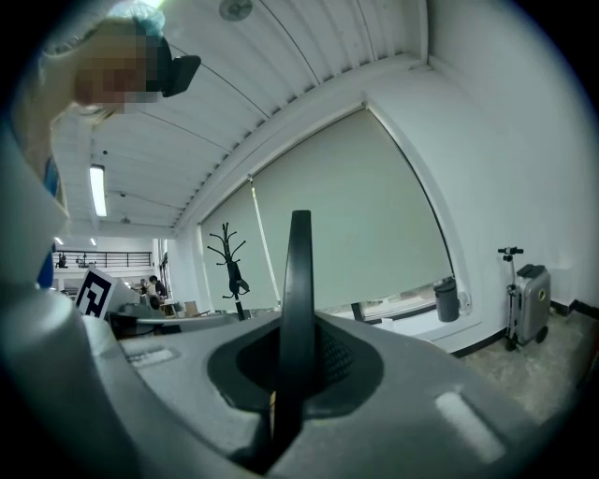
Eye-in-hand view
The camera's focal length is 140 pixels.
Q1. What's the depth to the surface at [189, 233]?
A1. around 2.65 m

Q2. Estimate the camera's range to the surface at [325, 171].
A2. around 1.46 m

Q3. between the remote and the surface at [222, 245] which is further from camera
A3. can't see any remote

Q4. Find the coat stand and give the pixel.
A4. [229, 263]

